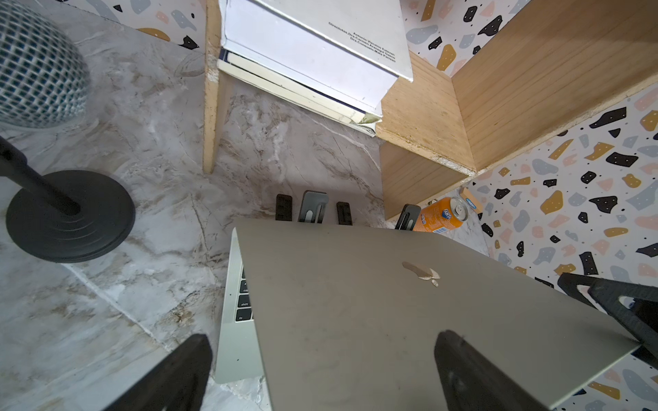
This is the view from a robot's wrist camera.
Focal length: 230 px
What side-to-side motion aligns the claw with the round-based stand at (x=68, y=213)? 30.2 cm to the left.
How far in the gripper's pointing direction does the round-based stand at (x=68, y=213) lie beyond the fingertips? 18.1 cm.
